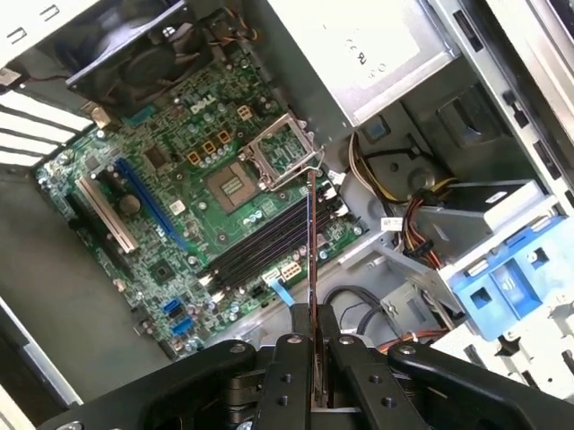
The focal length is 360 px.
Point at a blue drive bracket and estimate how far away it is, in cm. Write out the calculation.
Location: (531, 266)
Endpoints: (503, 244), (543, 302)
Apparent span = sqrt((543 - 503)^2 + (302 - 244)^2) = 70 px
Actual span ≈ 4.2 cm
Depth = focal length * actual span / apparent span = 360 * 4.2 / 70 = 21.6 cm
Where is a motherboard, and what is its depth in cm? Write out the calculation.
Location: (184, 199)
Endpoints: (103, 267), (306, 132)
Apparent span = sqrt((306 - 103)^2 + (267 - 132)^2) = 244 px
Actual span ≈ 24.8 cm
Depth = focal length * actual span / apparent span = 360 * 24.8 / 244 = 36.6 cm
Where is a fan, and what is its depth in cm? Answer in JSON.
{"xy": [128, 49], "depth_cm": 21.9}
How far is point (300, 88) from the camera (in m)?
0.282
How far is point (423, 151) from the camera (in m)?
0.372
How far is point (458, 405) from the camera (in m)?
0.092
